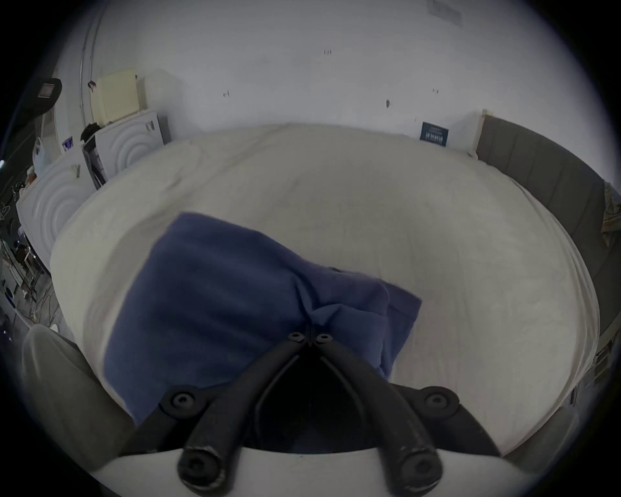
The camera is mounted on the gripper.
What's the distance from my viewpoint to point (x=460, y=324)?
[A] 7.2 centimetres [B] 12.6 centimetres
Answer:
[B]
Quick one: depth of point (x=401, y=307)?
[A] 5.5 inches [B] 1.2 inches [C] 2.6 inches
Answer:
[A]
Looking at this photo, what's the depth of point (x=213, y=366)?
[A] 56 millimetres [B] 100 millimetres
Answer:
[B]
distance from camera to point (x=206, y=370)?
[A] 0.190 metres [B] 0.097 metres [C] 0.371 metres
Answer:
[B]
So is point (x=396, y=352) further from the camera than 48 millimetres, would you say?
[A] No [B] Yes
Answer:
[B]
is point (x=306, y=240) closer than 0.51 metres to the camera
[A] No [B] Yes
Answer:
[B]
